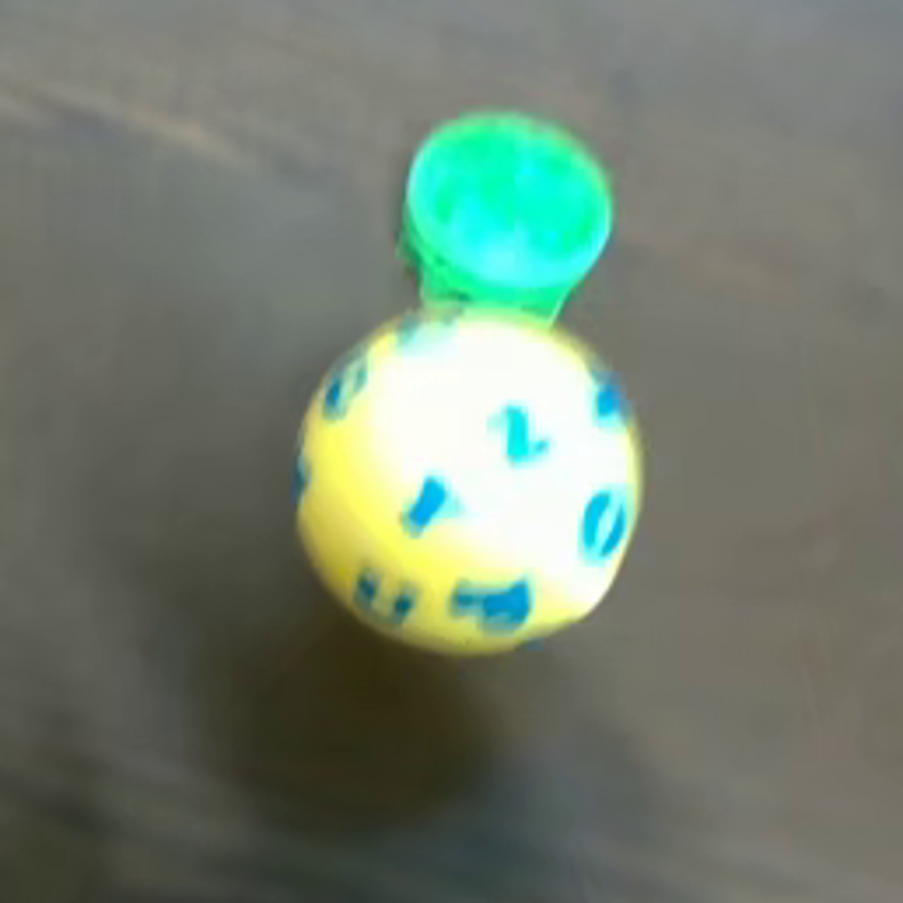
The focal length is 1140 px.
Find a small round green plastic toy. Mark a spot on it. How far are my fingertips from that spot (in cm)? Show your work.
Where the fingertips would meet: at (345, 873), depth ≈ 9.5 cm
Small round green plastic toy: at (505, 218), depth ≈ 27.8 cm
Forward = object depth - fingertip depth = 27.8 - 9.5 = 18.3 cm
Right of the fingertips ≈ 3.7 cm
Down from the fingertips ≈ -9.5 cm
Straight-line distance = √(forward² + right² + down²) = √(18.3² + 3.7² + (-9.5)²) = 20.9 cm
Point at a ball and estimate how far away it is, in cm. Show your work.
Pixel: (467, 488)
Opposite edges: (295, 481), (638, 481)
Size in the image = 638 - 295 = 343 px
Real size ≈ 6.2 cm
Distance = focal length × real size / size in the image = 1140 × 6.2 / 343 = 20.6 cm
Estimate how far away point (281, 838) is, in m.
0.213
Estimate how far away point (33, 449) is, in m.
0.248
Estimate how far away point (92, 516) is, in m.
0.241
